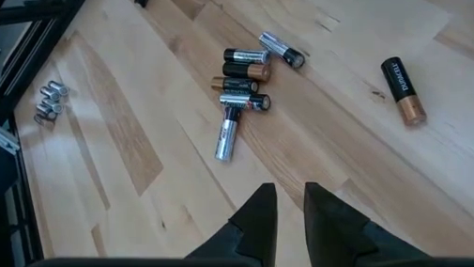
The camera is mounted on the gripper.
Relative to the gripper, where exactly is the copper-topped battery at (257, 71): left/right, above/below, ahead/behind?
left: 1.2 cm, up: 2.3 cm, forward: 18.2 cm

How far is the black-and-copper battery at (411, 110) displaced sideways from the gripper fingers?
right: 9.0 cm

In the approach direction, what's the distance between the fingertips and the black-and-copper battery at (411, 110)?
9.8 cm

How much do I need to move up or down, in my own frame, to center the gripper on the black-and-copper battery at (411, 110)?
up: 0.8 cm

